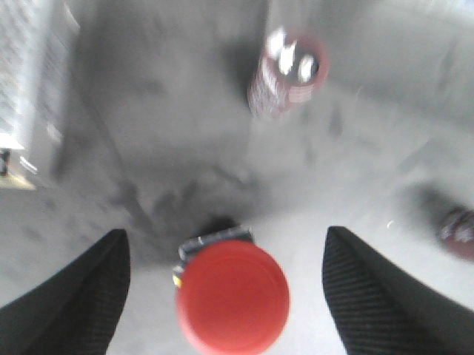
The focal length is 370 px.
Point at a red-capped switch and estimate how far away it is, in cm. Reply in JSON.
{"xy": [231, 303], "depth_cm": 12.9}
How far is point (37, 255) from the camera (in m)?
0.199
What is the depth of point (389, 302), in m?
0.080
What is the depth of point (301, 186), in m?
0.214
